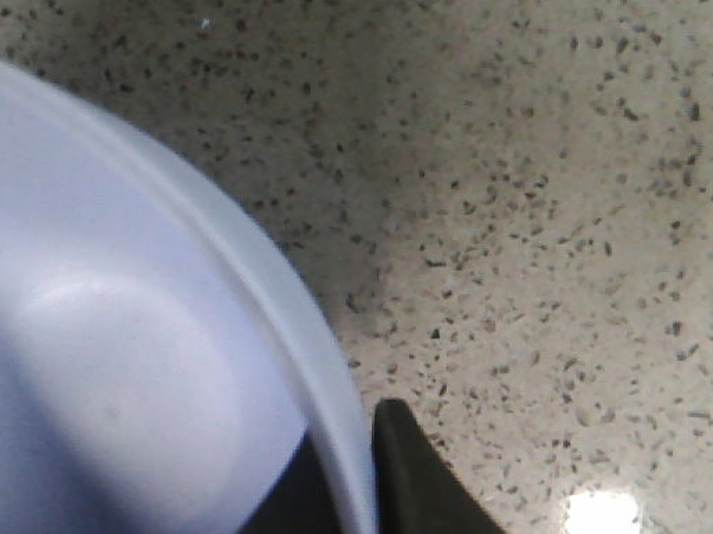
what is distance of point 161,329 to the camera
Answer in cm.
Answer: 13.7
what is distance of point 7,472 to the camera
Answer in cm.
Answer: 14.5
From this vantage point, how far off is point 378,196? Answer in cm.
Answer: 15.4
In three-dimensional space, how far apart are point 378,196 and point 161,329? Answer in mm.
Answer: 55
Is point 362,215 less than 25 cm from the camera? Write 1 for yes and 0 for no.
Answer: 1
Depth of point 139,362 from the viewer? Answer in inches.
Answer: 5.5
